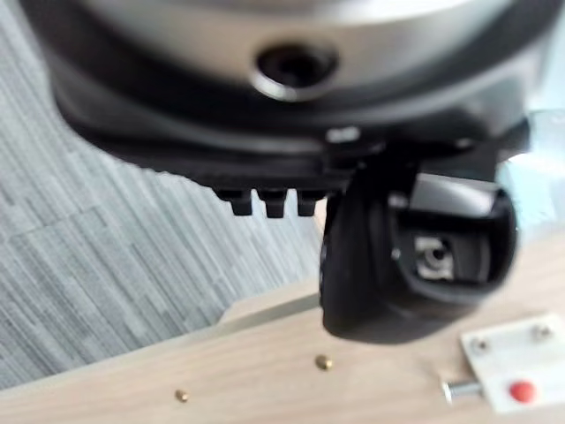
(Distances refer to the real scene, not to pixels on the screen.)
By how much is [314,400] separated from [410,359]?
35mm

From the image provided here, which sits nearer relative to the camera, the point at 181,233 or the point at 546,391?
the point at 546,391

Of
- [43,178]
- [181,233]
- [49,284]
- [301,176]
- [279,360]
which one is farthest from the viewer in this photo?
[181,233]

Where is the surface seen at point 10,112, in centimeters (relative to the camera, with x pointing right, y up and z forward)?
(-73.5, 30.5, 66.0)

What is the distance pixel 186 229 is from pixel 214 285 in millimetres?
261

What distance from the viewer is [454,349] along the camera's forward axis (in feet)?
0.23

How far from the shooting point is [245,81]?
4.5 centimetres

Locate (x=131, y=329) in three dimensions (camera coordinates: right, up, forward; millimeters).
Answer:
(-461, -286, 753)

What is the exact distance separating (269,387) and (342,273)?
0.180 feet

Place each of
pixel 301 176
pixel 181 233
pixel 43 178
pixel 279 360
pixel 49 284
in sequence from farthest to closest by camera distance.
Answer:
pixel 181 233
pixel 43 178
pixel 49 284
pixel 279 360
pixel 301 176

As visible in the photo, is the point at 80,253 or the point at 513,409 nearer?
the point at 513,409

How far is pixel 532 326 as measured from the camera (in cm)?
6.1

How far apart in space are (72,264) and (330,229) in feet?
2.78

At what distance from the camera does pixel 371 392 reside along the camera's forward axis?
80 mm

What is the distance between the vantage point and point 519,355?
6.4 cm

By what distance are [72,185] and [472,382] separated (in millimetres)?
968

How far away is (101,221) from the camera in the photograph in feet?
2.57

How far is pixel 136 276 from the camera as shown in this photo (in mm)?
817

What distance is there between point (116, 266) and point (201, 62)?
901 millimetres

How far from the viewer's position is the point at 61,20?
3.9 centimetres

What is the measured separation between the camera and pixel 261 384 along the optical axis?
88mm

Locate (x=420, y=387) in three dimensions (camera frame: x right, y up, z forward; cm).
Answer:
(3.6, -4.5, 7.5)

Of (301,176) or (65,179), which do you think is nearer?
(301,176)
